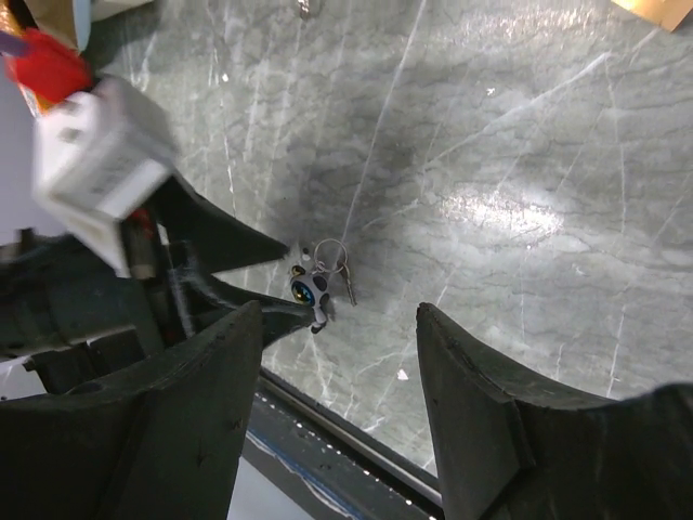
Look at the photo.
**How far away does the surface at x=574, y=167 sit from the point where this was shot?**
about 17.6 centimetres

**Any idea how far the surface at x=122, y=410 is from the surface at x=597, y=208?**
about 18.2 centimetres

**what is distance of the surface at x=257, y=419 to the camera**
about 44.7 centimetres

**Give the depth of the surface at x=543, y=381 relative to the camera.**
about 8.0 centimetres

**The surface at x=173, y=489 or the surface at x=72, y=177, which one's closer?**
the surface at x=173, y=489

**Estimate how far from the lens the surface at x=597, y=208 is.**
about 17.6 centimetres

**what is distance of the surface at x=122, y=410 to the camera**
about 6.1 centimetres

